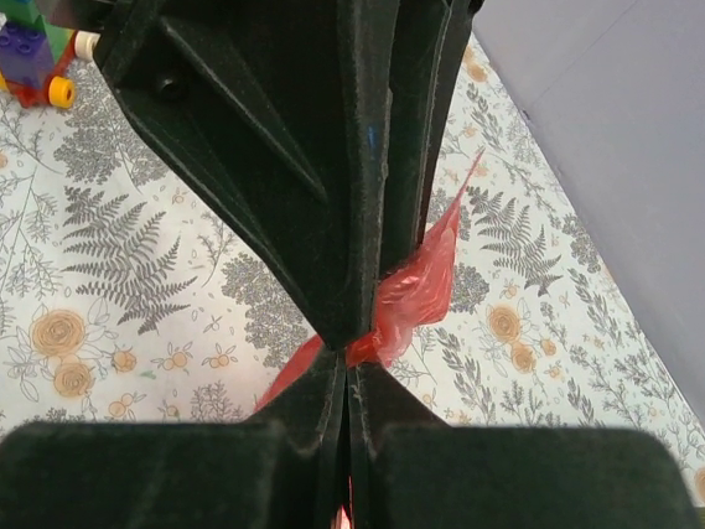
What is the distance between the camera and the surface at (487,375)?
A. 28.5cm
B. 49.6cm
B
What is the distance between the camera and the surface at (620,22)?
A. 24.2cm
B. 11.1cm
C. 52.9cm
C
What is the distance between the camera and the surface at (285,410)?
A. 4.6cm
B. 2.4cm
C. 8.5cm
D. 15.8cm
C
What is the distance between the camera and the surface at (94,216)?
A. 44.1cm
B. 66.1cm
A
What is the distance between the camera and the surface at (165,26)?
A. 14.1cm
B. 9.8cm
B
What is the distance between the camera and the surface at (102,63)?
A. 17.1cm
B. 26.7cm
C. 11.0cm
C
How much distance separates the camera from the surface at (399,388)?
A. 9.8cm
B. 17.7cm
A
